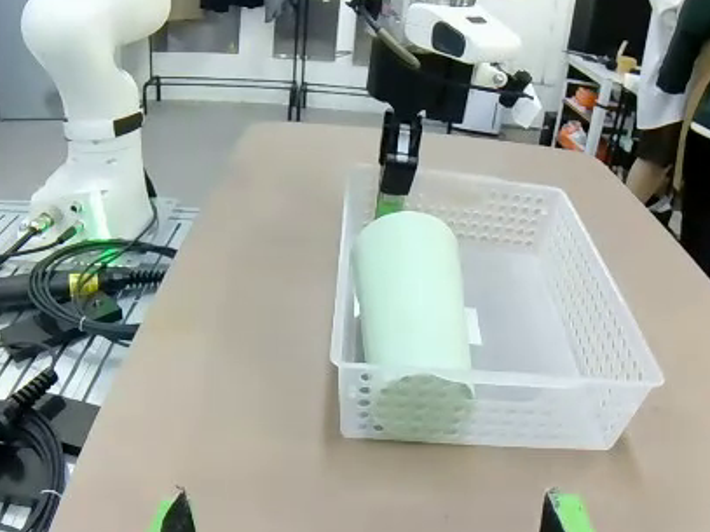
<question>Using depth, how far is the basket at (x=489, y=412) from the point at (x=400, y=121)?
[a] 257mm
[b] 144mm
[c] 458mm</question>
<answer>a</answer>
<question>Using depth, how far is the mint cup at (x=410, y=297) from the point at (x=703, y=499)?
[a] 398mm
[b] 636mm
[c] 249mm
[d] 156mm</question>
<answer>c</answer>
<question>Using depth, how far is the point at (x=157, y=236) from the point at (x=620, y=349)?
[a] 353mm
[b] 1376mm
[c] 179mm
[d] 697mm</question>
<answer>d</answer>
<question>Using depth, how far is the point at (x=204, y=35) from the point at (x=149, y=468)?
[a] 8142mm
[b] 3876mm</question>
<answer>b</answer>
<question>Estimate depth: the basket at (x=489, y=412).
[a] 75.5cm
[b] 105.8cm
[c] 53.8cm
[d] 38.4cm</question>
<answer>d</answer>
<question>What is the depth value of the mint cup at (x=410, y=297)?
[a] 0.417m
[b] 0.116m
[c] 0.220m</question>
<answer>a</answer>
